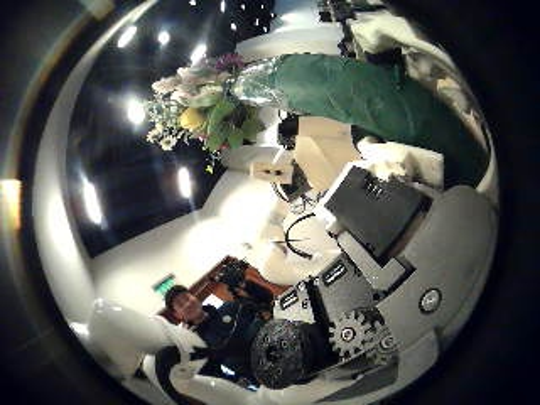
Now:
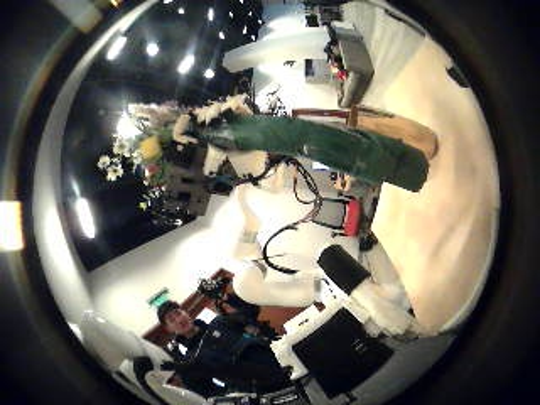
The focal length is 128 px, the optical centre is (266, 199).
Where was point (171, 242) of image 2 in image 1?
[176, 229]
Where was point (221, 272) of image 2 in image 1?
[229, 258]
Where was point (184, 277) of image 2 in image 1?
[190, 264]
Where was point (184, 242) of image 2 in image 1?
[190, 229]
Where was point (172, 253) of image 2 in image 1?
[178, 240]
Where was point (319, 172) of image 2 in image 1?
hidden
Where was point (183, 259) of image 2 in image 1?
[189, 245]
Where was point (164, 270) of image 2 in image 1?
[170, 256]
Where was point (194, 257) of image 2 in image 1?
[201, 244]
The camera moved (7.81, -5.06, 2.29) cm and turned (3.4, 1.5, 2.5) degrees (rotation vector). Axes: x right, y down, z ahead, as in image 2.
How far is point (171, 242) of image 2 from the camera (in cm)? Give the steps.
Same point in image 1: (176, 229)
Lens distortion: too large to triangulate
Estimated depth ≈ 219.6 cm
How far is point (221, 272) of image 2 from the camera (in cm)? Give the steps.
Same point in image 1: (229, 258)
Lens distortion: too large to triangulate
Estimated depth ≈ 168.1 cm
